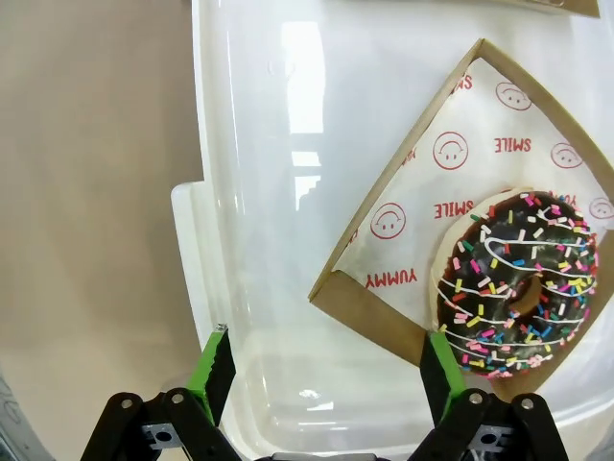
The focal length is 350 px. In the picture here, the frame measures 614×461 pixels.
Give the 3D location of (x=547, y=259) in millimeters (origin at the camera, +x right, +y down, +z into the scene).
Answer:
(103, 9, 125)

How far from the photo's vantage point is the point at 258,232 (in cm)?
16.6

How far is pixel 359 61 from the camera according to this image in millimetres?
143

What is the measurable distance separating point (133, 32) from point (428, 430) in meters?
0.289

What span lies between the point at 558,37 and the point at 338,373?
22.5 cm

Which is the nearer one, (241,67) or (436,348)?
(436,348)

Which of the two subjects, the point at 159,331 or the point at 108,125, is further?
the point at 159,331

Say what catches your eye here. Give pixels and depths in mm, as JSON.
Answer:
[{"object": "sprinkled donut", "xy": [518, 279], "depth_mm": 129}]

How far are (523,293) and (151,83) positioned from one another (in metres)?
0.208

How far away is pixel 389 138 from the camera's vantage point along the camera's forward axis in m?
0.152

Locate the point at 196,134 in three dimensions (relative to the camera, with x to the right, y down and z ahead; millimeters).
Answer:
(-56, -52, 162)

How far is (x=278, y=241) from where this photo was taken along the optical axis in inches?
6.59

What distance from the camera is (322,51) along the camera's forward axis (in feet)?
0.469

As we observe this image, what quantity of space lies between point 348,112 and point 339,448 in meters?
0.189

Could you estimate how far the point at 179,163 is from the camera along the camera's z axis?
0.546 feet

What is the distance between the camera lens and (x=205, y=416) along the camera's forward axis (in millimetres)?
83

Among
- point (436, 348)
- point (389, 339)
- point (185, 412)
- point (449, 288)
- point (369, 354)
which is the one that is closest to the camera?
point (185, 412)

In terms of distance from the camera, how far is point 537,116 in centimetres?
14.2
